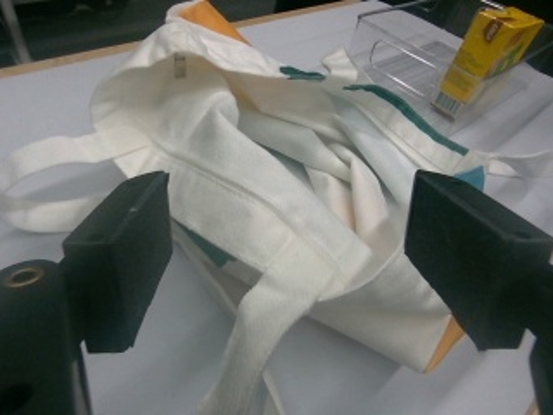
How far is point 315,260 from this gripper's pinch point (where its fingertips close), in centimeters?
6.5

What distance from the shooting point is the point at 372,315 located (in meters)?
0.204

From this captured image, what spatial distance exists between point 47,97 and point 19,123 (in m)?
0.046

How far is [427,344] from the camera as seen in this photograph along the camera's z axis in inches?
8.13

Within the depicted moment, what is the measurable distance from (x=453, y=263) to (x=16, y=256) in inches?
10.48

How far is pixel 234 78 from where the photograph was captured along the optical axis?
0.953 feet

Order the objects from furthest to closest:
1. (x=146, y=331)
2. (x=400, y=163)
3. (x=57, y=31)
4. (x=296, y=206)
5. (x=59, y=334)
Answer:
(x=57, y=31) → (x=400, y=163) → (x=146, y=331) → (x=296, y=206) → (x=59, y=334)

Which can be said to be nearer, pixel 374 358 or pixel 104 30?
pixel 374 358

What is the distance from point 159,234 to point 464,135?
1.426 ft

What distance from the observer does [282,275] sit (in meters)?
0.153

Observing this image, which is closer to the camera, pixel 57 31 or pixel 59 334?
pixel 59 334

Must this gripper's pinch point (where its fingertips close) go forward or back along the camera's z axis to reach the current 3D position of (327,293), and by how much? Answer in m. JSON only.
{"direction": "forward", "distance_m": 0.048}

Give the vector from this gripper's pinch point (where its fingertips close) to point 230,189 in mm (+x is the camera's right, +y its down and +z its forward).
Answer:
(-23, -4, 69)

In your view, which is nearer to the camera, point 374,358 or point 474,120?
point 374,358

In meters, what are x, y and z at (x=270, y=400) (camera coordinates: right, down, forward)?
(-0.003, 0.104, 0.201)

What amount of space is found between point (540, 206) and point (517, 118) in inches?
6.88

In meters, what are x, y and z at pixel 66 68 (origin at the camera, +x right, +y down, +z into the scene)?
(-0.232, -0.153, 0.405)

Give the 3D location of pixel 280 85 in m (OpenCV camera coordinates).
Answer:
(0.003, -0.097, 0.298)

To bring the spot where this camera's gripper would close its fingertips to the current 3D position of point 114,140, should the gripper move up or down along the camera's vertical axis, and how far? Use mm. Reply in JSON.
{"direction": "up", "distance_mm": 42}

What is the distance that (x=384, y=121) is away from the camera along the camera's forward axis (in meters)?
0.352

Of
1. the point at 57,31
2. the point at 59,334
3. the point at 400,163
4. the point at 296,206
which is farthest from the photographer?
the point at 57,31

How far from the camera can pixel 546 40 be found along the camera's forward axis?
0.514m

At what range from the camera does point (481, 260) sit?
3.09 inches

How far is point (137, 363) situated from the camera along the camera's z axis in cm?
21.1

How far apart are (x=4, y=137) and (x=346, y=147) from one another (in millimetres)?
303

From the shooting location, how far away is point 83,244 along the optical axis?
7.0 centimetres

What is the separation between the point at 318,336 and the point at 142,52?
0.720 ft
